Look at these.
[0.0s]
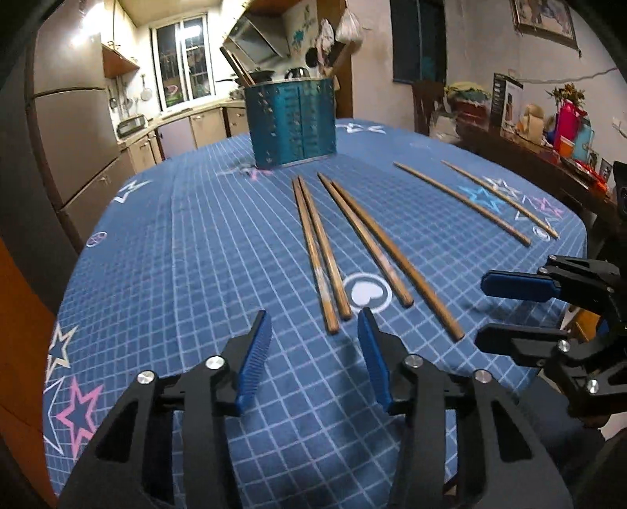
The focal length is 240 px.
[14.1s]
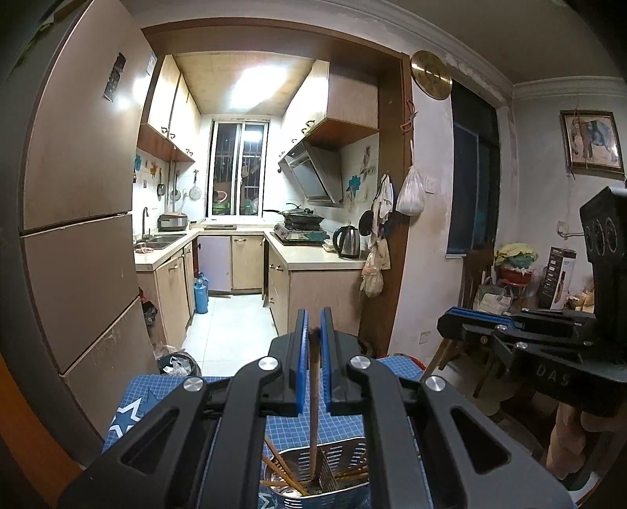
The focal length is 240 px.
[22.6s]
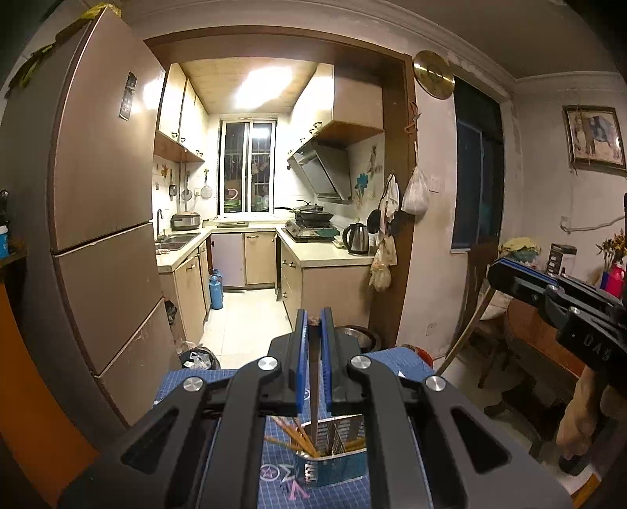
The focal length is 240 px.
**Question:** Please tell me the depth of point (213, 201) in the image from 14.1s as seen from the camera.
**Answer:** 117.0 in.

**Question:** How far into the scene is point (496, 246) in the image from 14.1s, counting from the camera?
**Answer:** 67.3 in.

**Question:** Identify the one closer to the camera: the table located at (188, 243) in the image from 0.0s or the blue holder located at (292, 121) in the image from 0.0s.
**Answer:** The table.

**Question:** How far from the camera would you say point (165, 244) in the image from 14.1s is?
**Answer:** 66.1 in.

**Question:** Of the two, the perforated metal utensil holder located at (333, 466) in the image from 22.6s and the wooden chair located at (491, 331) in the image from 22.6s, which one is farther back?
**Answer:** The wooden chair.

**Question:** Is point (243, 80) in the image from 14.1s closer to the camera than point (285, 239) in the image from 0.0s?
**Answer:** No.

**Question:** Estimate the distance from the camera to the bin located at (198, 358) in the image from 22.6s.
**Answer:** 50.1 in.

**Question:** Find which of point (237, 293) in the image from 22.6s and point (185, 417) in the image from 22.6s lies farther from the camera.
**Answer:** Point (237, 293) in the image from 22.6s.

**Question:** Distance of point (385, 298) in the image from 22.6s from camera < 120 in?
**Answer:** Yes.

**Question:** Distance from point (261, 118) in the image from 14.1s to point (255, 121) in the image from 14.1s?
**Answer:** 3.5 in.

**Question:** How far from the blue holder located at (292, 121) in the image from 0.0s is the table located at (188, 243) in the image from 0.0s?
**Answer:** 9.2 in.

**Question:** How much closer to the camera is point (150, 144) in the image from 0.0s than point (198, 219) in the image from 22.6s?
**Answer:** 43.5 in.

